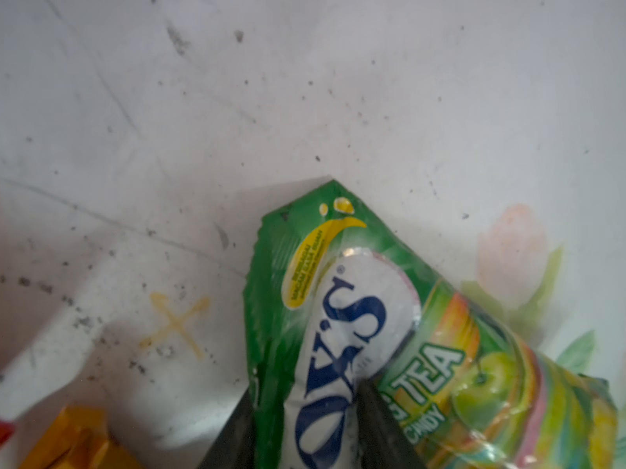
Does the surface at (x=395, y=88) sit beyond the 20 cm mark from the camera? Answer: No.
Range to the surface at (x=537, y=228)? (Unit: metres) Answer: Around 0.121 m.
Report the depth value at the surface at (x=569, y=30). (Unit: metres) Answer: Around 0.109 m.
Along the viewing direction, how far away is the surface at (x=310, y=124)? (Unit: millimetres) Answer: Around 89 mm.
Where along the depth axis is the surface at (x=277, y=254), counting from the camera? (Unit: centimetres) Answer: Around 7.7 cm.
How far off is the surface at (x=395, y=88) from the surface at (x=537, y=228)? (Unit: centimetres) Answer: Around 8.9 cm.
